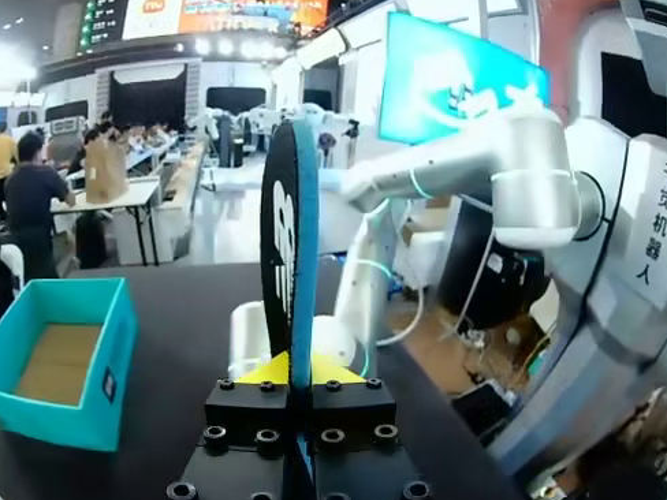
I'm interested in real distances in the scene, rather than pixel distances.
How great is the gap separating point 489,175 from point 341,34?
5.345 meters

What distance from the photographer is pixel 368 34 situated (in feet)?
12.318

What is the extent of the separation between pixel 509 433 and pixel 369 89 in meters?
4.865

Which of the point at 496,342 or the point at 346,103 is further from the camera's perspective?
the point at 346,103

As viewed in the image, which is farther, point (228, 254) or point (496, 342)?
point (228, 254)

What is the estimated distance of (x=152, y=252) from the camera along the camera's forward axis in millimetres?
2076

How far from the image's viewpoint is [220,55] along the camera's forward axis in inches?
195.35

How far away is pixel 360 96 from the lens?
4.582m

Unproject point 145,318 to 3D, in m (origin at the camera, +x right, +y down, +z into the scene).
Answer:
(-0.478, 0.183, 0.616)

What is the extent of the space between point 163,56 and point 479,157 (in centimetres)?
707.4

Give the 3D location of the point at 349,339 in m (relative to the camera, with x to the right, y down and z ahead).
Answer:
(0.024, 0.128, 0.402)

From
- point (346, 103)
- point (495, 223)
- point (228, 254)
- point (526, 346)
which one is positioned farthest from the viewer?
point (346, 103)

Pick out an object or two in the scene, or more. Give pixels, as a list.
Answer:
- insole [293, 228]

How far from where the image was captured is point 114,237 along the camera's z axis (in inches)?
86.93

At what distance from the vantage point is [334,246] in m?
3.035

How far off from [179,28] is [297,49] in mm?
2772

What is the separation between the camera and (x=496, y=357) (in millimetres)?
1700

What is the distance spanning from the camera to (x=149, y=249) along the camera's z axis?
206.4cm
